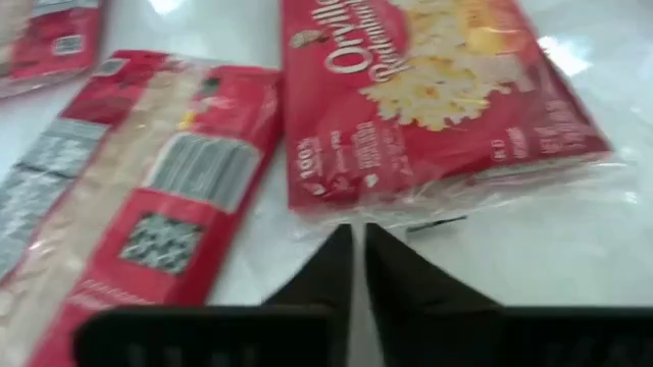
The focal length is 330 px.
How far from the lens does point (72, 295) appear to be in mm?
102

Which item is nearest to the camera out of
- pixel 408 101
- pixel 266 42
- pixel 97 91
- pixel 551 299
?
pixel 551 299

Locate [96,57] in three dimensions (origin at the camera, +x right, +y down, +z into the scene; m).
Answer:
(-0.130, -0.072, 0.182)

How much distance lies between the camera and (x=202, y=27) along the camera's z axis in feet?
0.610

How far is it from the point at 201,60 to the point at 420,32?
9.8 centimetres

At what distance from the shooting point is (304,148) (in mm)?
119

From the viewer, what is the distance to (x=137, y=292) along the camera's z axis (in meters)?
0.099

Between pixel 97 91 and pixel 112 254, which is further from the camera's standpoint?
pixel 97 91

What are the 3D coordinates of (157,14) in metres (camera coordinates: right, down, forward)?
(-0.104, -0.105, 0.200)

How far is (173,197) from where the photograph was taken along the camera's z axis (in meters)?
0.115

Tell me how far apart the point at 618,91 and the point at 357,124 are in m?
0.102

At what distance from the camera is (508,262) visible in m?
0.101

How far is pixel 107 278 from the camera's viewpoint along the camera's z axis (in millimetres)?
103

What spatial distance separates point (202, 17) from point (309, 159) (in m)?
0.134

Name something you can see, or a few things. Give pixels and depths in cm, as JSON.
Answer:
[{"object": "popcorn bag", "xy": [429, 92], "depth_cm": 11.9}]

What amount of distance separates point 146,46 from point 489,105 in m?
0.180

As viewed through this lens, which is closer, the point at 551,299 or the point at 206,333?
the point at 206,333

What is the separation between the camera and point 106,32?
19.8 cm
